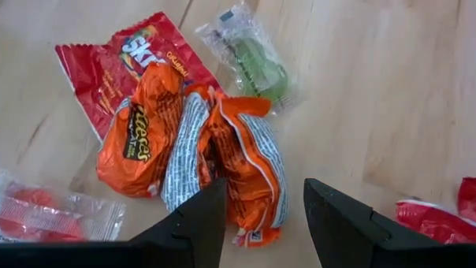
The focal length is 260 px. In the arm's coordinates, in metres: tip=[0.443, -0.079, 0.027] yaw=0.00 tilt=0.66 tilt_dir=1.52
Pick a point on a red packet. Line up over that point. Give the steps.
Red packet: pixel (107, 54)
Spot straight below the gripper: (263, 192)
Gap right in the image: about -0.091 m
Gap up in the image: about 0.083 m
Image right, in the arm's axes = (cos(yaw), sin(yaw)) = (cos(0.00), sin(0.00)) = (1.000, 0.000)
Image up, in the arm's axes = (-sin(yaw), cos(yaw)) = (0.000, 1.000)
Move = gap right * image right + gap up * image up = -0.091 * (1.000, 0.000) + 0.083 * (0.000, 1.000) = (-0.091, 0.083) m
Goal = tip + move = (0.443, -0.079) + (-0.091, 0.083) = (0.352, 0.004) m
Distance to move = sqrt((-0.091)^2 + 0.083^2) = 0.123 m
Lined up to begin with (within 0.02 m)? 0.123 >= 0.02, so no
